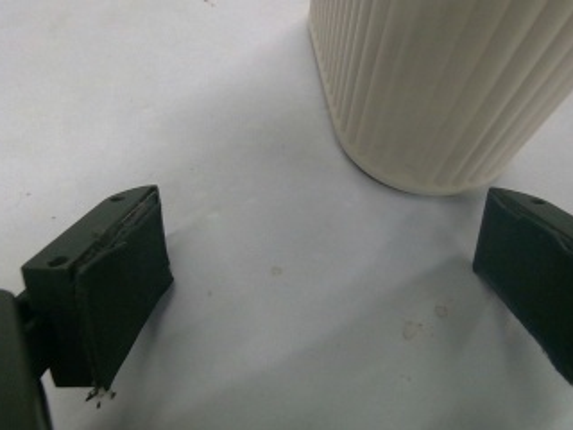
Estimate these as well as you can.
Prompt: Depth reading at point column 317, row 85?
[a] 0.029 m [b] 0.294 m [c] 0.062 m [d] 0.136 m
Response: [d] 0.136 m

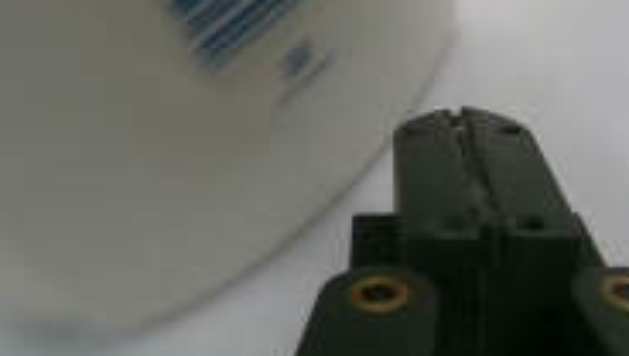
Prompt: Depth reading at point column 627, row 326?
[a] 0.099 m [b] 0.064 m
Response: [b] 0.064 m

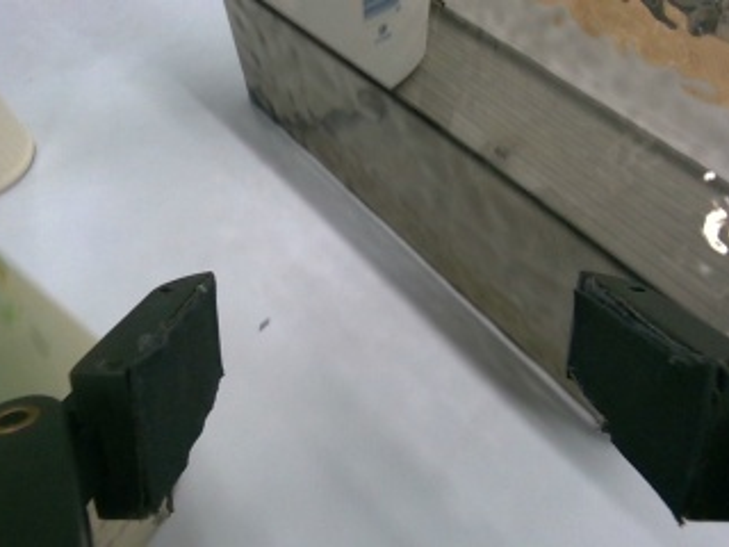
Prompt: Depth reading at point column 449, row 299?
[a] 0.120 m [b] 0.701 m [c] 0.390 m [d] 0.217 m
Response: [d] 0.217 m

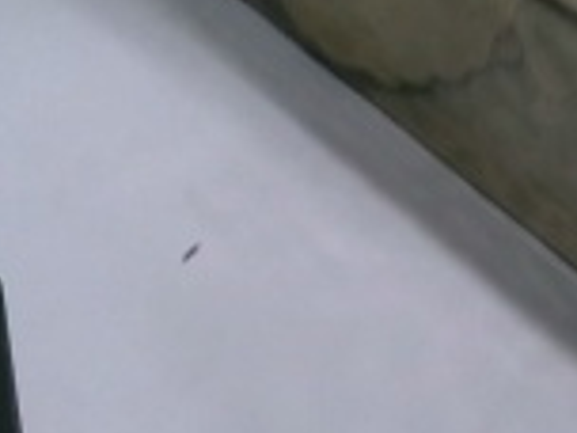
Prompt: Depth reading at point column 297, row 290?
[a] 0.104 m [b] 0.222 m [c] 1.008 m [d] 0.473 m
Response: [b] 0.222 m

